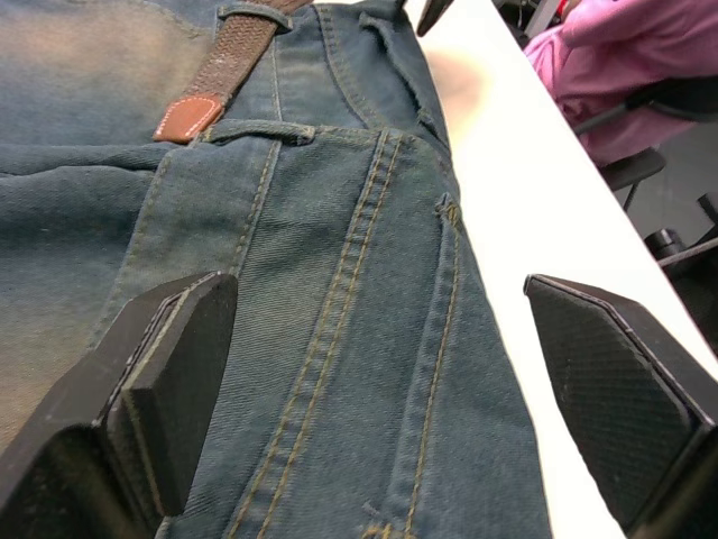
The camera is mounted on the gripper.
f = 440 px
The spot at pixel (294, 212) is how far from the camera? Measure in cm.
19.1
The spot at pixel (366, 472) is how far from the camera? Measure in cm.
15.2
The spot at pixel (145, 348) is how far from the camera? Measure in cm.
6.5
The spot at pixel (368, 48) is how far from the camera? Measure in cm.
29.0
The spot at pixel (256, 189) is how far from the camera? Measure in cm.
19.0
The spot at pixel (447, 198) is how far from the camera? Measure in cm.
20.9
